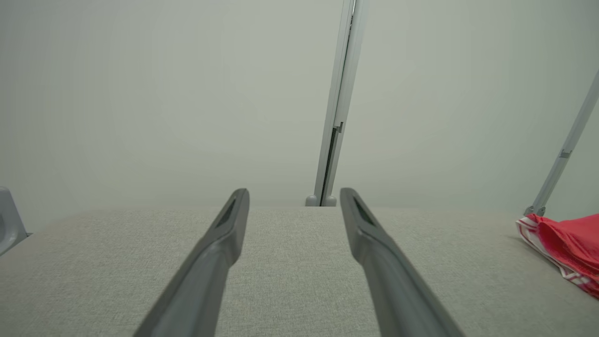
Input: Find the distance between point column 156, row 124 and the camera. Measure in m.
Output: The camera is 0.622 m from point column 156, row 124.
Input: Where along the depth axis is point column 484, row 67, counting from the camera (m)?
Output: The depth is 0.726 m.
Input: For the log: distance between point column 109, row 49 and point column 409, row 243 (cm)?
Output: I get 79.9 cm.
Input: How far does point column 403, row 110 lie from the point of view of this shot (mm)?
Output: 737 mm or so.
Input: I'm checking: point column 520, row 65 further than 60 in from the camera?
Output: No
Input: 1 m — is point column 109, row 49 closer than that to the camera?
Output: Yes
